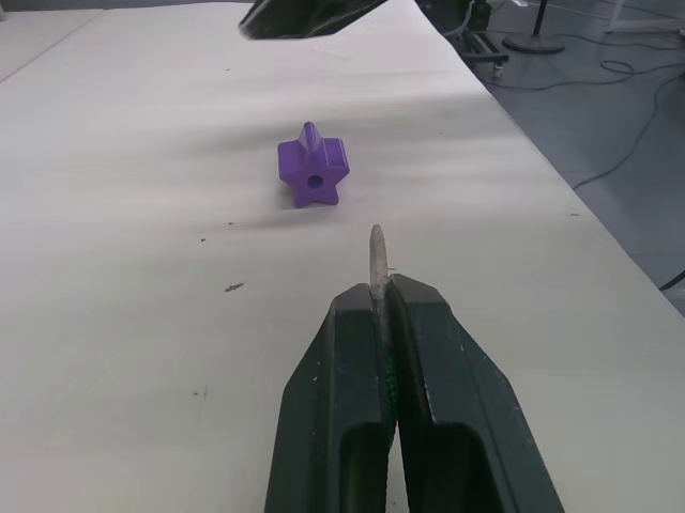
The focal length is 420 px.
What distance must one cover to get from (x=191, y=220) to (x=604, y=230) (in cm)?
19.4

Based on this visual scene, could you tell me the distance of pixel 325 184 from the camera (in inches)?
7.92

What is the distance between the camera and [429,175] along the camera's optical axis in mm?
227

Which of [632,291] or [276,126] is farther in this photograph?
[276,126]

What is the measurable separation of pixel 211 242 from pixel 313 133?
7.2cm

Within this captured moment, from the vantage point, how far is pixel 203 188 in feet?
0.725

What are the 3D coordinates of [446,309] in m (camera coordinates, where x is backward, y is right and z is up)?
(-0.076, 0.019, -0.010)

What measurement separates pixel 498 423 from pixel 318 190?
15.7cm

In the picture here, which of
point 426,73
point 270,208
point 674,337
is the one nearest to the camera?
point 674,337

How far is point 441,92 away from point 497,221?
15.4cm

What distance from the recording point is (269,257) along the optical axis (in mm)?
181

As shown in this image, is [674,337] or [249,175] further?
[249,175]

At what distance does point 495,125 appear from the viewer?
27.1 centimetres

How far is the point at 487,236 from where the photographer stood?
189 mm

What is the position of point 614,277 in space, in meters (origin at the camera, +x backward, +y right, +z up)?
(-0.169, 0.111, -0.009)

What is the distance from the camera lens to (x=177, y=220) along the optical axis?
7.93 inches

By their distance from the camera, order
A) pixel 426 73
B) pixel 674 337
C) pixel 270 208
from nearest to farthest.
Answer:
pixel 674 337, pixel 270 208, pixel 426 73

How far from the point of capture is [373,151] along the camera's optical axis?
0.806 ft

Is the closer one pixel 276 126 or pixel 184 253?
pixel 184 253

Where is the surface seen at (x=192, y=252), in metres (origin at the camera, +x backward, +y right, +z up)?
(-0.185, -0.066, 0.001)

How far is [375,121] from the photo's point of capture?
277mm

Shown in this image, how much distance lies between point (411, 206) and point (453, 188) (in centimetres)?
2.8
